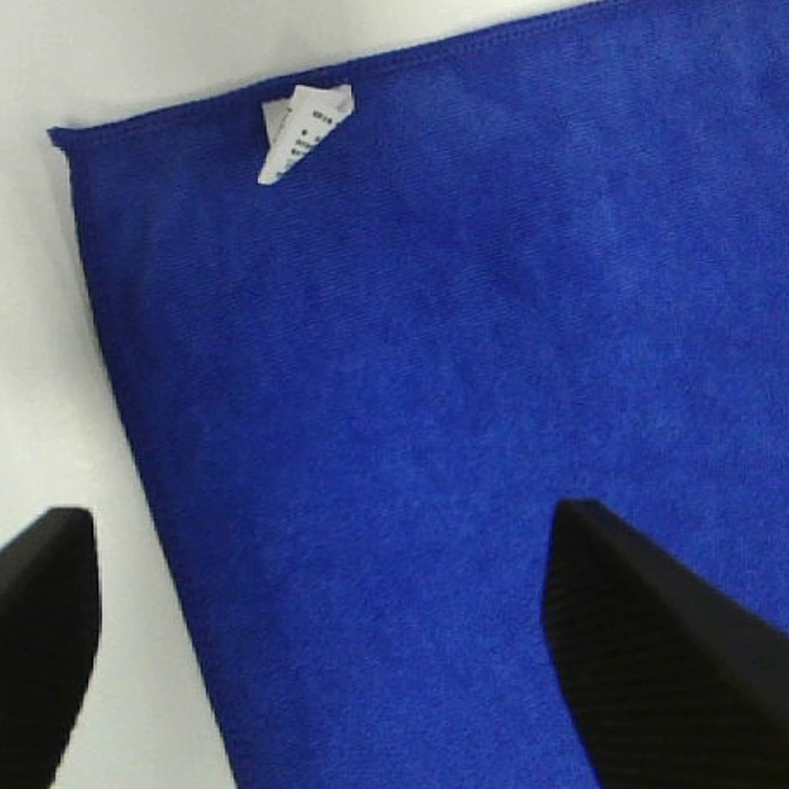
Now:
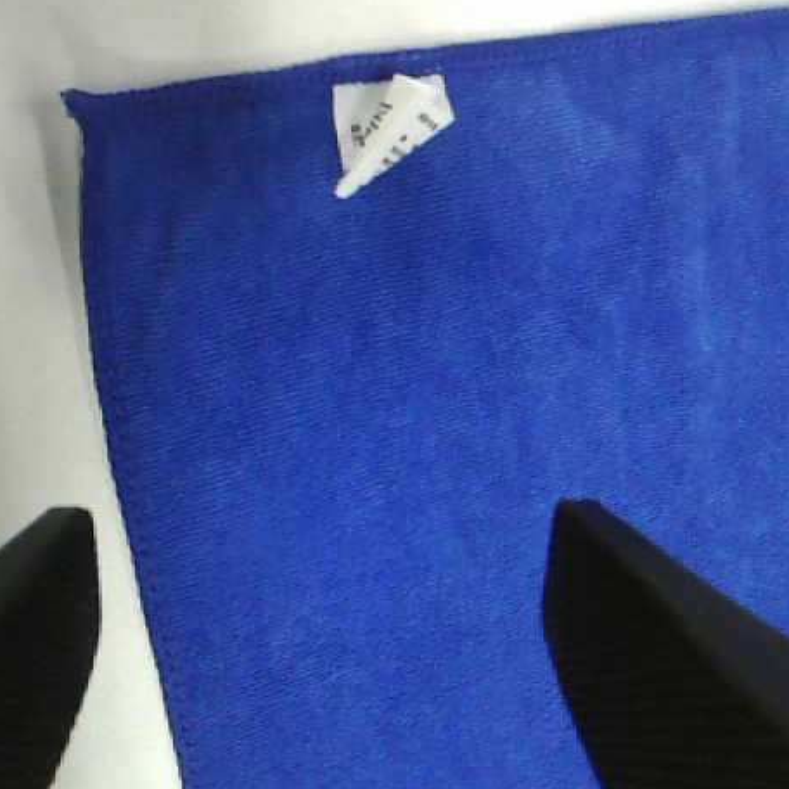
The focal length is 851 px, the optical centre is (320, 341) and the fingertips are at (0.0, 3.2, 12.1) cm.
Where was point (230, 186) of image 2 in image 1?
[188, 187]
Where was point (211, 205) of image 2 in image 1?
[175, 203]
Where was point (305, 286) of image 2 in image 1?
[258, 261]
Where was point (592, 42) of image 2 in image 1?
[476, 41]
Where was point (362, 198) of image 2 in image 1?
[297, 187]
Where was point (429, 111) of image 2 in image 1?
[321, 109]
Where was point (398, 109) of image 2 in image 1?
[296, 111]
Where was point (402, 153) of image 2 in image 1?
[307, 144]
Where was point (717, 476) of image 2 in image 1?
[662, 403]
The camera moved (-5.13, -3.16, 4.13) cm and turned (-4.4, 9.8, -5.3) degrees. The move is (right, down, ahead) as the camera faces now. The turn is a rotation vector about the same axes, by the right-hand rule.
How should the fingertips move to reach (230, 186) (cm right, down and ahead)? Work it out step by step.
Match in image 1: (188, 187)
Lens distortion: small
Corrected for the turn = (188, 187) rotated by (4.4, -9.8, 5.3) degrees = (49, 91)
Parallax in x = 49 - 230 = -181 px
Pixels from centre = 49 - 320 = -271 px
Depth = (focal length · move right - pixels from centre · move ahead) / parallax = (851 · (-5.13) - (-271) · 4.13) / (-181) = (-4365.63 - (-1119.23)) / (-181) = -3246.4 / (-181) = 17.9 cm
Right of the camera = (x - centre x) · depth / focal length = (230 - 320) · 17.9 / 851 = -1.9 cm
Down from the camera = (y - centre y) · depth / focal length = (186 - 341) · 17.9 / 851 = -3.3 cm
From the fingertips = (right, down, depth) - fingertips = (-1.9, -3.3, 17.9) - (0.0, 3.2, 12.1) = (-1.9, -6.5, 5.8) cm
Between the fingers? no
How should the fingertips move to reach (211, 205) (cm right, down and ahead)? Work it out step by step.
Match in image 1: (175, 203)
Lens distortion: small
Corrected for the turn = (175, 203) rotated by (4.4, -9.8, 5.3) degrees = (33, 106)
Parallax in x = 33 - 211 = -178 px
Pixels from centre = 33 - 320 = -287 px
Depth = (focal length · move right - pixels from centre · move ahead) / parallax = (851 · (-5.13) - (-287) · 4.13) / (-178) = (-4365.63 - (-1185.31)) / (-178) = -3180.32 / (-178) = 17.9 cm
Right of the camera = (x - centre x) · depth / focal length = (211 - 320) · 17.9 / 851 = -2.3 cm
Down from the camera = (y - centre y) · depth / focal length = (205 - 341) · 17.9 / 851 = -2.9 cm
From the fingertips = (right, down, depth) - fingertips = (-2.3, -2.9, 17.9) - (0.0, 3.2, 12.1) = (-2.3, -6.1, 5.8) cm
Between the fingers? no
